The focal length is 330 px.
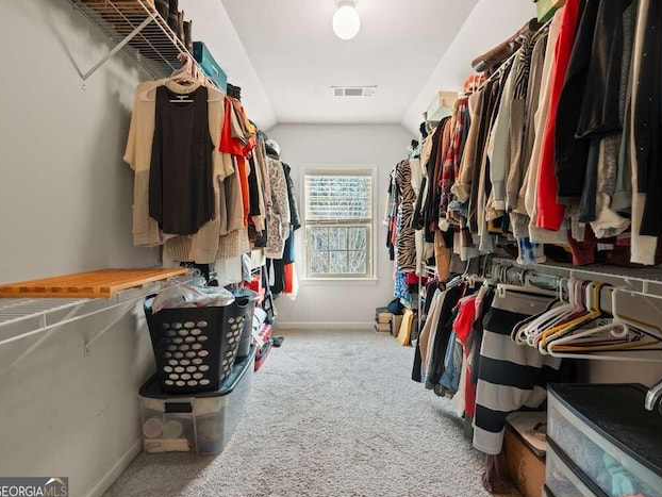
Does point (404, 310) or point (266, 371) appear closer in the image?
point (266, 371)

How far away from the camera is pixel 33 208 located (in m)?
1.05

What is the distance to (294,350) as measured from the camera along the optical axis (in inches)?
124

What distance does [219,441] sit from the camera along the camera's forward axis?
161 centimetres

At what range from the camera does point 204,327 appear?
1514 mm

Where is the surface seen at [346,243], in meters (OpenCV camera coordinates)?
(0.19, -0.07, 4.03)

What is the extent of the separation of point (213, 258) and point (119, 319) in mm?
501

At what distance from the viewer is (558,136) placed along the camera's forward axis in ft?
2.66

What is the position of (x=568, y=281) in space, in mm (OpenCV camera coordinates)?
(880, 122, 1204)

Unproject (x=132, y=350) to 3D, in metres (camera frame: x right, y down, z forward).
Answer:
(-0.96, 0.49, 1.59)

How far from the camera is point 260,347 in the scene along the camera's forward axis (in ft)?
8.95

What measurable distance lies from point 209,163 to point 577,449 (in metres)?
1.70

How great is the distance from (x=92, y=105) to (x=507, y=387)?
2.02 metres

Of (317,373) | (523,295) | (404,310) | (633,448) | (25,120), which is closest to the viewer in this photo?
(633,448)

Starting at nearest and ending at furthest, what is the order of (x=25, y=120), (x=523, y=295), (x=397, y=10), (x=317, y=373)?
1. (x=25, y=120)
2. (x=523, y=295)
3. (x=397, y=10)
4. (x=317, y=373)

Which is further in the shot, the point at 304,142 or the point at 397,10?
the point at 304,142

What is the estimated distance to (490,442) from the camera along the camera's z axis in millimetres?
1359

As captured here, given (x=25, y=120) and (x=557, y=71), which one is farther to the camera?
(x=25, y=120)

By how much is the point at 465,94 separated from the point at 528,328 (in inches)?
46.7

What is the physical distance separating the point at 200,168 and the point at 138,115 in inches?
14.4

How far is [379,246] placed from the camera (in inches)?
156

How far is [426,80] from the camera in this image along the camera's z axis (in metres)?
2.81

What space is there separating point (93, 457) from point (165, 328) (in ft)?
1.75
